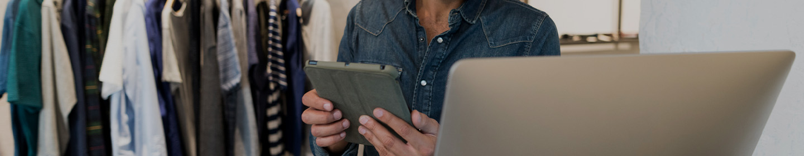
Seen from the camera, the gray tablet case lies at a depth of 112.1 cm.
The distance between the camera and the spot at pixel column 761, row 39 comes out to 148.8 cm.
The distance between the camera and the spot at pixel column 523, row 71 comes out to 77.8 cm.
Along the camera's viewing axis, the spot at pixel column 489, row 68 is 76.6 cm out.
The spot at pixel column 781, row 30 lies at roughly 142.6 cm from the camera.
